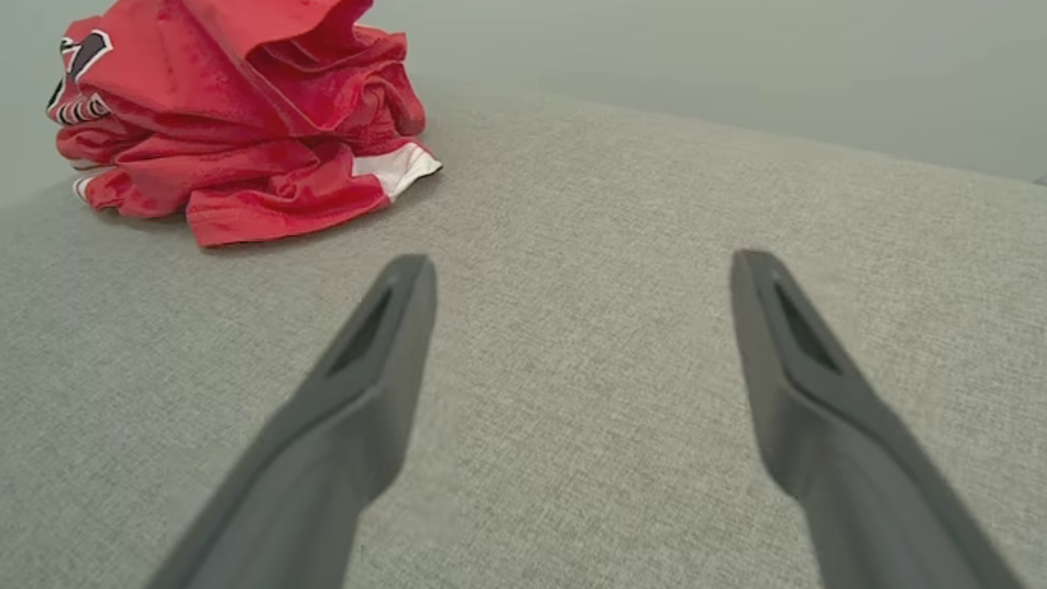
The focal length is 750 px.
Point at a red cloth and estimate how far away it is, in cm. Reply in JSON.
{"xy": [228, 97], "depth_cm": 37.3}
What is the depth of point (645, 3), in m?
0.779
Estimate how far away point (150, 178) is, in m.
0.373
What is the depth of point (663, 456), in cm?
24.7
